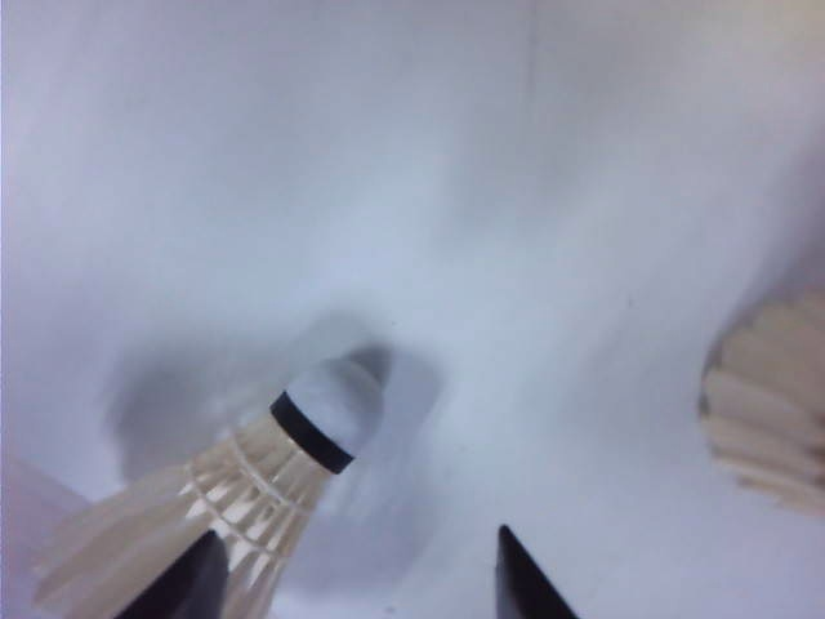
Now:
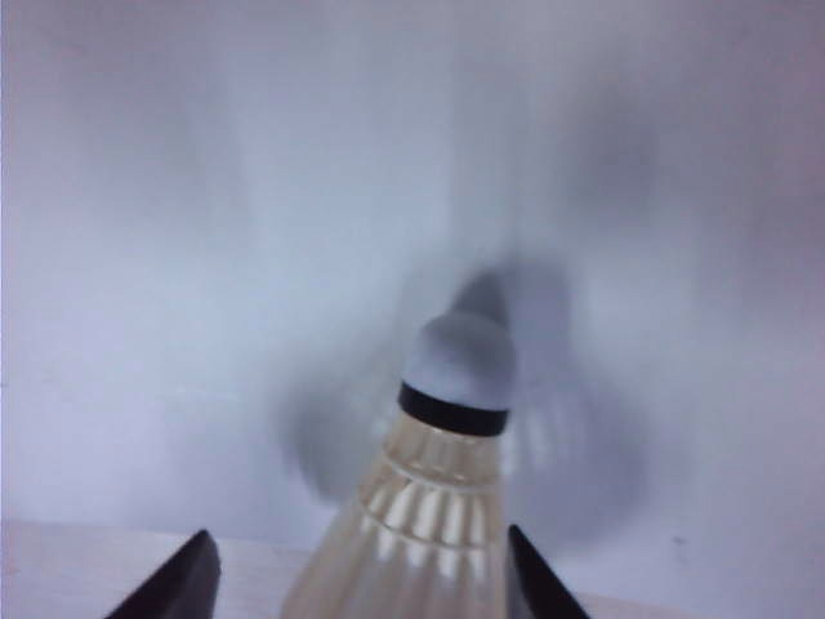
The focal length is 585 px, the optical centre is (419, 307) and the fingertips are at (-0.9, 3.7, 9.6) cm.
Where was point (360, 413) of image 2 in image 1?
[209, 413]
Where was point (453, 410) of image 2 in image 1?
[321, 441]
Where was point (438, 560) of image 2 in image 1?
[235, 545]
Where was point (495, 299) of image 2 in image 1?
[382, 368]
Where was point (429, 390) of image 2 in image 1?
[317, 421]
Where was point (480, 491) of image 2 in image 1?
[297, 511]
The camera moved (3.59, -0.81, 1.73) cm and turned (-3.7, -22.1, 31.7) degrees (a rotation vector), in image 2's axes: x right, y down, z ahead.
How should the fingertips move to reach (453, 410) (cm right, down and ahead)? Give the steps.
Same point in image 1: (321, 441)
Lens distortion: small
Corrected for the turn = (321, 441) rotated by (3.7, 22.1, -31.7) degrees = (615, 376)
Parallax in x = 615 − 453 = 162 px
Pixels from centre = 615 − 419 = 196 px
Depth = (focal length × move right − pixels from centre × move ahead) / parallax = (585 × 3.59 − 196 × 1.73) / 162 = (2100.15 − 339.08) / 162 = 1761.07 / 162 = 10.9 cm
Right of the camera = (x − centre x) × depth / focal length = (453 − 419) × 10.9 / 585 = 0.6 cm
Down from the camera = (y − centre y) × depth / focal length = (410 − 307) × 10.9 / 585 = 1.9 cm
Offset = (right, down, depth) − fingertips = (0.6, 1.9, 10.9) − (-0.9, 3.7, 9.6) = (1.5, -1.8, 1.3) cm
Between the fingers? no
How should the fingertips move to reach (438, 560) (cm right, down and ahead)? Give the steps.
Same point in image 1: (235, 545)
Lens distortion: small
Corrected for the turn = (235, 545) rotated by (3.7, 22.1, -31.7) degrees = (594, 501)
Parallax in x = 594 − 438 = 156 px
Pixels from centre = 594 − 419 = 175 px
Depth = (focal length × move right − pixels from centre × move ahead) / parallax = (585 × 3.59 − 175 × 1.73) / 156 = (2100.15 − 302.75) / 156 = 1797.4 / 156 = 11.5 cm
Right of the camera = (x − centre x) × depth / focal length = (438 − 419) × 11.5 / 585 = 0.4 cm
Down from the camera = (y − centre y) × depth / focal length = (560 − 307) × 11.5 / 585 = 5.0 cm
Offset = (right, down, depth) − fingertips = (0.4, 5.0, 11.5) − (-0.9, 3.7, 9.6) = (1.3, 1.3, 1.9) cm
Between the fingers? no
